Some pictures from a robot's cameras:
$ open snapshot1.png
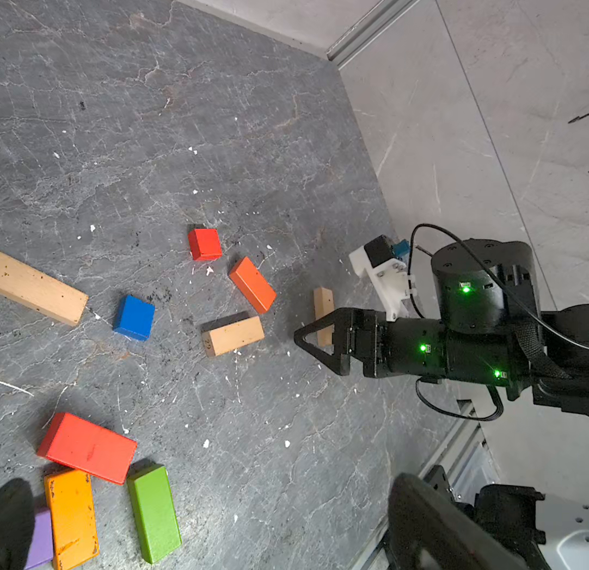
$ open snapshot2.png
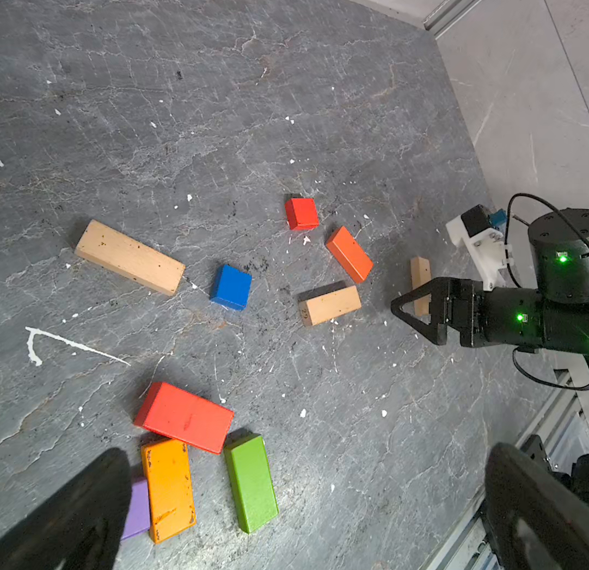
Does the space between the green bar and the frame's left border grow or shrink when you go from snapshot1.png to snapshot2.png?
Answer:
Grow
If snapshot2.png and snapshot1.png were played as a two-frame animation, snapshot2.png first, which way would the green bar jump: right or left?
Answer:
Left
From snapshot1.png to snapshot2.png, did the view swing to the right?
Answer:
No
